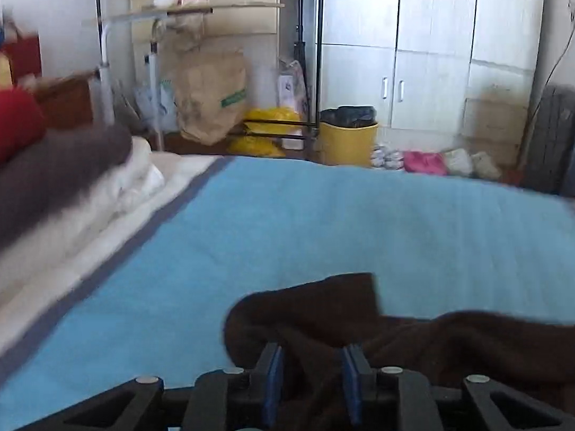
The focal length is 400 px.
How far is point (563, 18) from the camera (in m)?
1.188
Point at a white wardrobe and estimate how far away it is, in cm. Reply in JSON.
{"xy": [433, 19], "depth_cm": 141.4}
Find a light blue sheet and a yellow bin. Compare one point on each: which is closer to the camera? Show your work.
Light blue sheet: pixel (442, 245), depth ≈ 39.9 cm
Yellow bin: pixel (342, 146), depth ≈ 143.0 cm
Depths: 39.9 < 143.0
Closer to the camera: light blue sheet
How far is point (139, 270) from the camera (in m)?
0.361
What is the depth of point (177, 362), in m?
0.269
